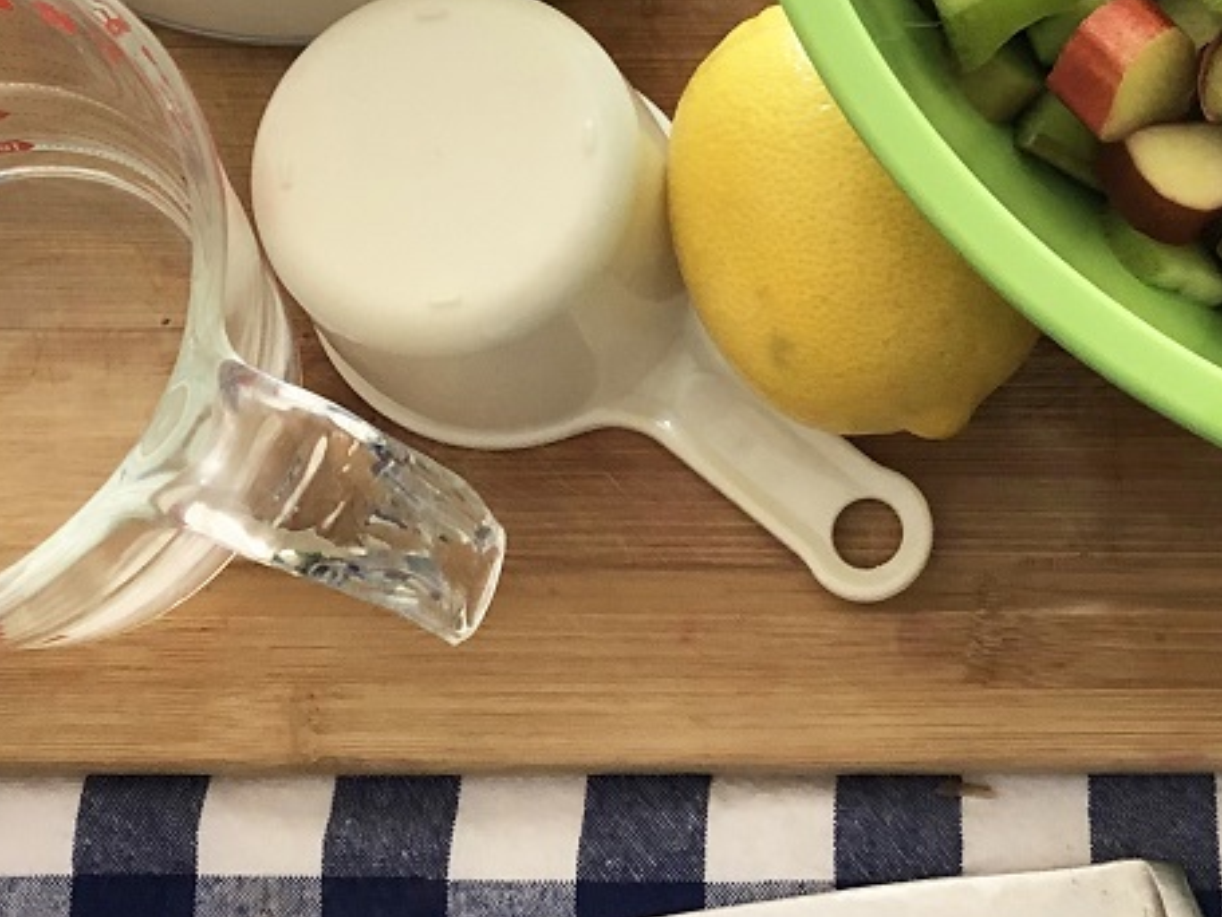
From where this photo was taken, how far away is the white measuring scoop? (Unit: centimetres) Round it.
52
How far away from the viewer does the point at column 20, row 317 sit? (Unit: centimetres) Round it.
57
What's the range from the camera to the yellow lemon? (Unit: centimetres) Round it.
52
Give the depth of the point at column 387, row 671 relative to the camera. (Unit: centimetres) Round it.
56
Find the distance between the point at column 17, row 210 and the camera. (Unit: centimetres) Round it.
58
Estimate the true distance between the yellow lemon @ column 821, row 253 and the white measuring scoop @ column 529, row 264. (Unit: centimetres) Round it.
5
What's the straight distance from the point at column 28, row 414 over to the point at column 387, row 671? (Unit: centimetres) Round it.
8
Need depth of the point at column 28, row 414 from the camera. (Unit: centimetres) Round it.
57
